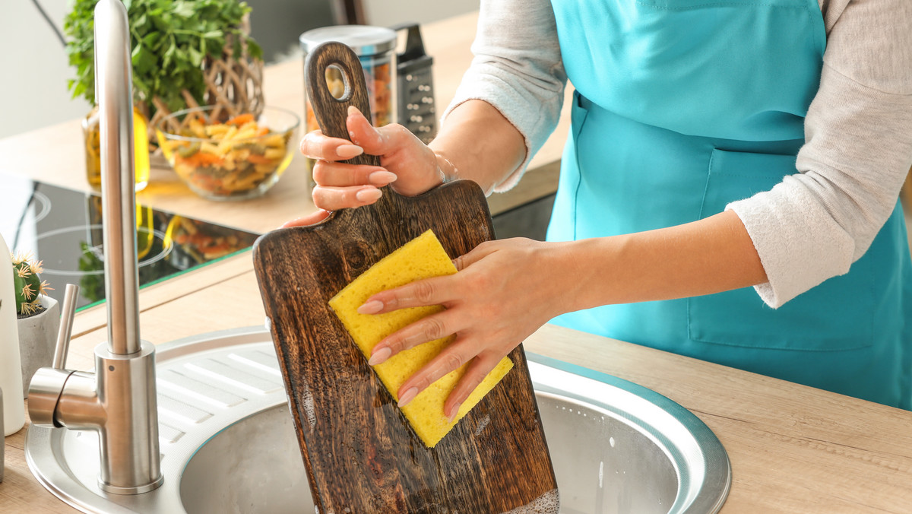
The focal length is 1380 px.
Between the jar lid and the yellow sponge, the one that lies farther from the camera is the jar lid.
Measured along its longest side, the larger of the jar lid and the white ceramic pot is the jar lid.
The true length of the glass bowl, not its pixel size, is 0.16 m.
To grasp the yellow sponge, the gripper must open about 0.11 m.
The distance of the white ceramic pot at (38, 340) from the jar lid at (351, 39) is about 0.66 m.
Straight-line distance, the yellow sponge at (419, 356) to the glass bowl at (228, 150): 0.58 m.
